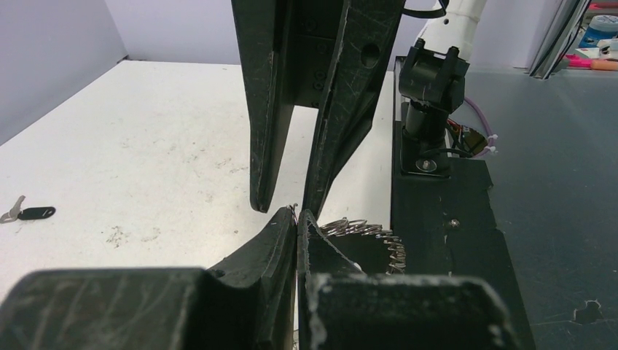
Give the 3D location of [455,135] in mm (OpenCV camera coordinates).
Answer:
(252, -73, 532)

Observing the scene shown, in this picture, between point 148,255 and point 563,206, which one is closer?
point 148,255

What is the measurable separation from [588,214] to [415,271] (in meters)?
0.251

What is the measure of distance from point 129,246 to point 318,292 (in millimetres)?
438

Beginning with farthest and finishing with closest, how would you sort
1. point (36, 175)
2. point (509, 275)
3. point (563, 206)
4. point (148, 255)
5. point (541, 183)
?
1. point (36, 175)
2. point (541, 183)
3. point (563, 206)
4. point (148, 255)
5. point (509, 275)

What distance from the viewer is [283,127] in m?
0.165

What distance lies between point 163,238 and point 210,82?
42.2cm

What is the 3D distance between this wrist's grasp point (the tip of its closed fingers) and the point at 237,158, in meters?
0.385

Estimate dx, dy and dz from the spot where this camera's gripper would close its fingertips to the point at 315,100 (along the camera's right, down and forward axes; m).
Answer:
(0.010, -0.064, 0.038)

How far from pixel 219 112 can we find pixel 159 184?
20.3 cm

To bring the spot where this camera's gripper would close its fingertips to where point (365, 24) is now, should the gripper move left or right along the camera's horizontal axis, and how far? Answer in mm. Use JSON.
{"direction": "right", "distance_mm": 29}

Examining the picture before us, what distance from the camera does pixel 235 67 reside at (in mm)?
760

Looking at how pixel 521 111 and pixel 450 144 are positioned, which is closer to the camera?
pixel 450 144

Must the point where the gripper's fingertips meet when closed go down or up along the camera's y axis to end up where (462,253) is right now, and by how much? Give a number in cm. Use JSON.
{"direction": "down", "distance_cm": 7.1}

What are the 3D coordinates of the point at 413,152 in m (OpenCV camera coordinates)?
(0.167, -0.041, 0.494)

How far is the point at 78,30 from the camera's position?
729 millimetres

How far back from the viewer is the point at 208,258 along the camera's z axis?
38.1 centimetres

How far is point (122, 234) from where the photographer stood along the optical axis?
0.414 m

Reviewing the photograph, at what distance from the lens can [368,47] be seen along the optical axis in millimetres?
133

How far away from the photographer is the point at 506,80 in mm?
660

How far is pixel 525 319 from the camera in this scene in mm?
314

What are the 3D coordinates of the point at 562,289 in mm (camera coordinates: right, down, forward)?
(275, 118, 334)

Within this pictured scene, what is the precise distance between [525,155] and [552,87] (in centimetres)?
26.0

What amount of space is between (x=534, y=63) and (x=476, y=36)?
132 mm

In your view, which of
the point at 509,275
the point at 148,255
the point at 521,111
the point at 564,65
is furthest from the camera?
the point at 564,65

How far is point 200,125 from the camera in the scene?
58.8cm

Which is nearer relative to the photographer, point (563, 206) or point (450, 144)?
point (563, 206)
